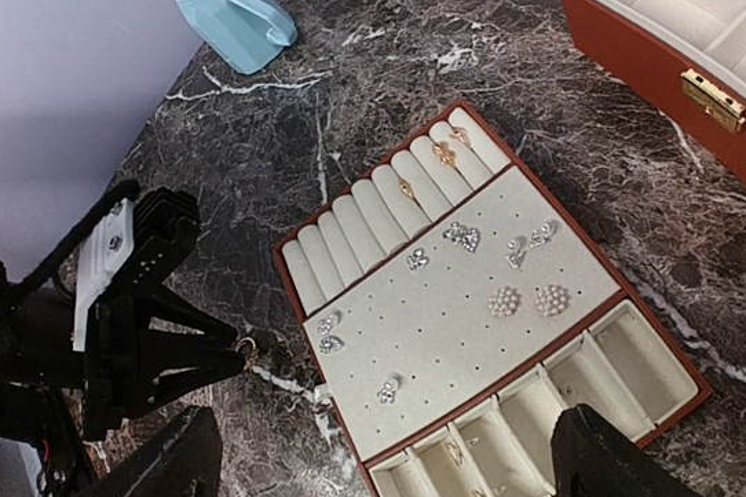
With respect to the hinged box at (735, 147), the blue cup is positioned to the left in the frame.
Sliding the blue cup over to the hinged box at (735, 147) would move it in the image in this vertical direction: down.
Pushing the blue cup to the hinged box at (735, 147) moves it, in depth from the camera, closer
